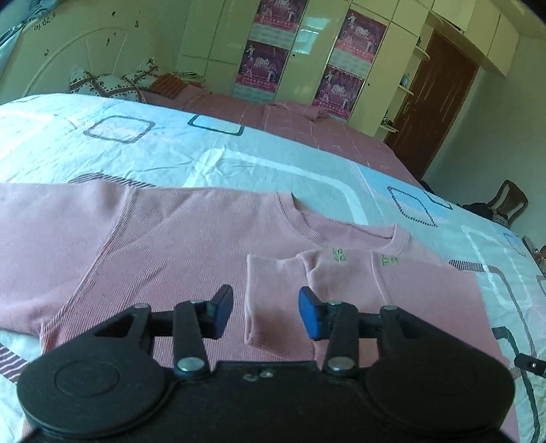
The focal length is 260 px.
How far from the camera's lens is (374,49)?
1737 mm

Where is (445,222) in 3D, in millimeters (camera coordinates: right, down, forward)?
(395, -21, 463)

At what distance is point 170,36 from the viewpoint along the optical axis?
150.3 centimetres

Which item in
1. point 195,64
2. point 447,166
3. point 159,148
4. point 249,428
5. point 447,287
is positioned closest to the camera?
point 249,428

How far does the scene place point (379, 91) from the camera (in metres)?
2.017

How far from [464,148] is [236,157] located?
336.1 cm

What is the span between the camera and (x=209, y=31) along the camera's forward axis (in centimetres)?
170.9

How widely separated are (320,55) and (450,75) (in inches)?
72.36

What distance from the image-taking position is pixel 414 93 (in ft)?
7.598

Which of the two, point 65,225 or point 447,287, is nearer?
point 65,225

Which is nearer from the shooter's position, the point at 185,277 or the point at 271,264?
the point at 185,277

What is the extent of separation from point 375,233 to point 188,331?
11.86 inches

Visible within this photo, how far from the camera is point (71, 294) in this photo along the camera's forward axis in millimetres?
142

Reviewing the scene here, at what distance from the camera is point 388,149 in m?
1.669

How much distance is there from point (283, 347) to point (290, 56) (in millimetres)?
2382

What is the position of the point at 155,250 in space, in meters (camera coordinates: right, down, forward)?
(-0.095, 0.016, 0.201)

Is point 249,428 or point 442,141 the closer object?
point 249,428

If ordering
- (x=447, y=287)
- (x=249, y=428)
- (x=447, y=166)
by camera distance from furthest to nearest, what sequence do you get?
(x=447, y=166)
(x=447, y=287)
(x=249, y=428)

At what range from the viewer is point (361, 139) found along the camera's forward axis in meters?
1.638

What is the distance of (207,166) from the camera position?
0.335m

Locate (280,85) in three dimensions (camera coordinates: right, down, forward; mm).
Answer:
(123, -1344, 2060)

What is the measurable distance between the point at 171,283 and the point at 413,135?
11.137ft

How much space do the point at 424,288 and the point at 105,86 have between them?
1.299 meters
